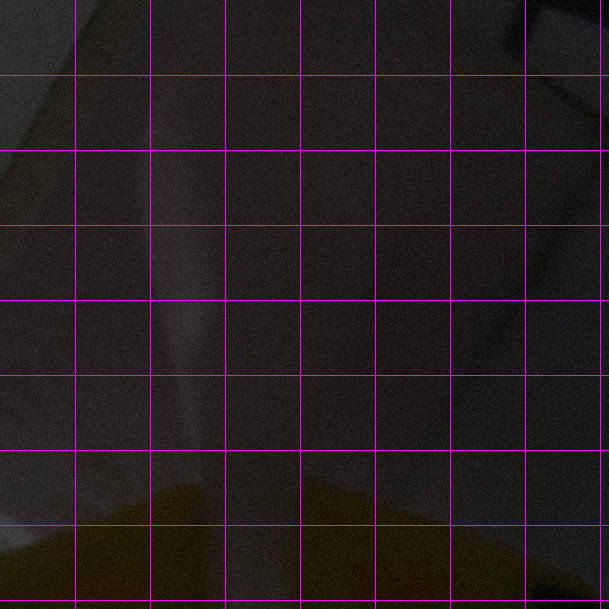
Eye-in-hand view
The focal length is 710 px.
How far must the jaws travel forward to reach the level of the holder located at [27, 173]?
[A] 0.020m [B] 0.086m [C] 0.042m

C

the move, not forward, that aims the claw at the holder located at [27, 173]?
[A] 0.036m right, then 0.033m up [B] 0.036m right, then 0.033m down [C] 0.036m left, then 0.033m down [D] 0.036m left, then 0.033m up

D

